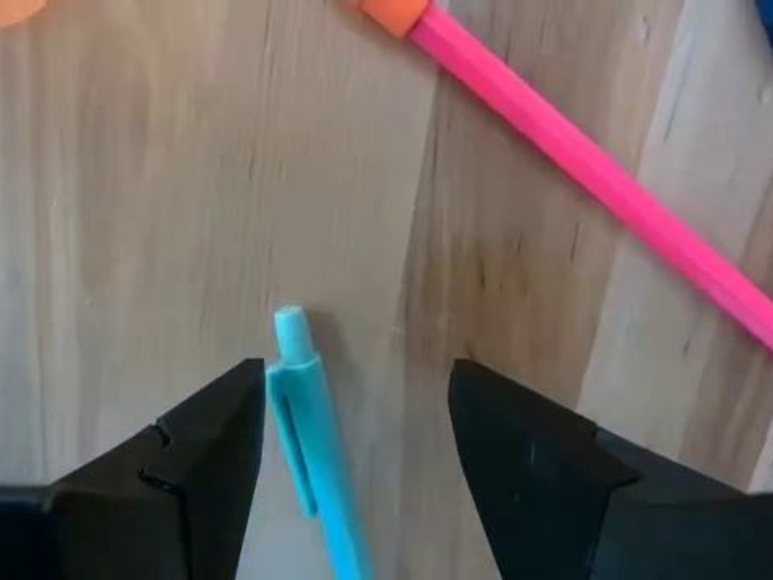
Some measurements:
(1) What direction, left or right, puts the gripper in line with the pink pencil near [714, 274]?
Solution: right
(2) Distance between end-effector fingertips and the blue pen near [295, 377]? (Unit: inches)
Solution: about 0.6 inches
